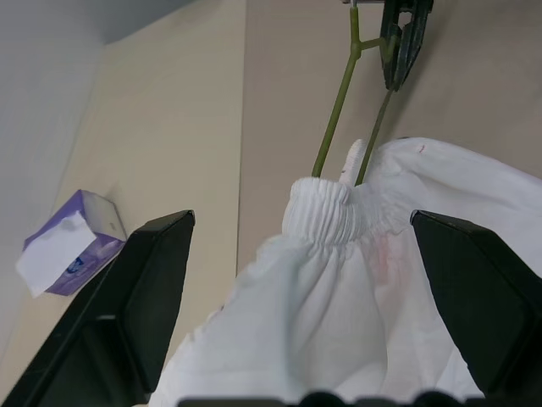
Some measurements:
Depth order question: does the surface at (126, 394) come after the surface at (219, 221) going away from the camera? (yes/no) -> No
Depth reading at the surface at (248, 43) (centimetres)? -> 51.5 cm
Tell me how far into the scene the surface at (373, 153) sits, measured from the camera. (in centimetres) -> 31.8 cm
Estimate the camera's range to the surface at (395, 123). (in centimetres) -> 34.5 cm
Along the viewing direction, how far away is the surface at (116, 213) (centimetres)? -> 48.7 cm
how about the surface at (502, 387), is it farther than 4.3 cm from the camera
(yes/no) -> Yes
